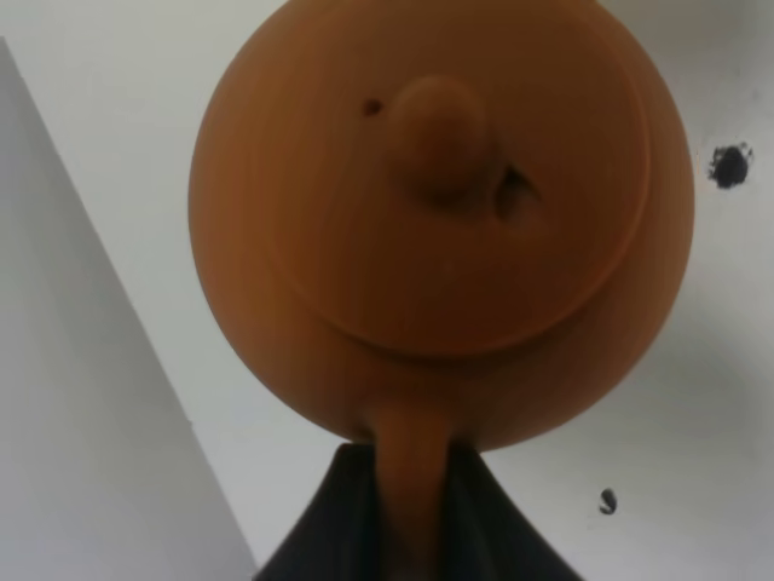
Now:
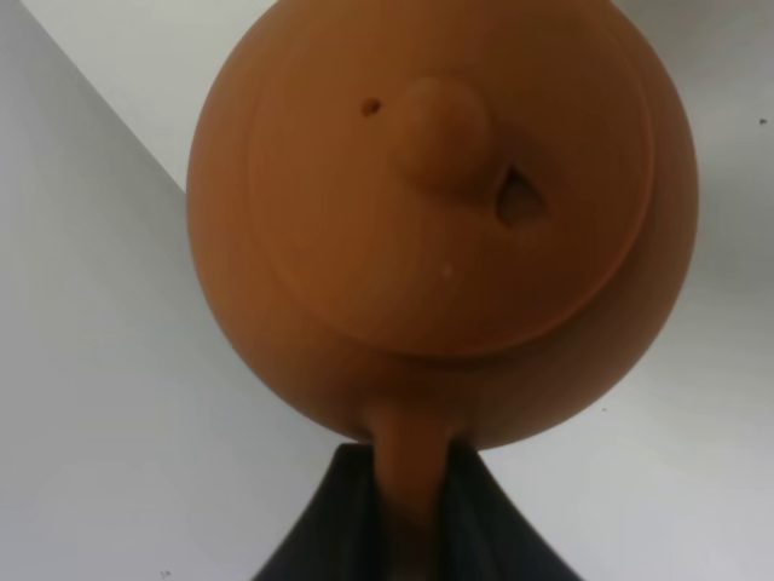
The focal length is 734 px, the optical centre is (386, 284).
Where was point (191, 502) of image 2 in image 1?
out of view
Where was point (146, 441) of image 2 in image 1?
out of view
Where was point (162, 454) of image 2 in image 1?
out of view
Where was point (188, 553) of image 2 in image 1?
out of view
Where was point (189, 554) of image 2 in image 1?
out of view
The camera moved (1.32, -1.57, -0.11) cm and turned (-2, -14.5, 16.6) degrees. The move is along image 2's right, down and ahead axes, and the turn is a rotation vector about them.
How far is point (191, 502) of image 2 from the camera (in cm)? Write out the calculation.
In image 1: out of view, so can't triangulate
Depth ≈ 43.3 cm
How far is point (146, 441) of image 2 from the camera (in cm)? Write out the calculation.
In image 1: out of view, so can't triangulate
Depth ≈ 43.0 cm
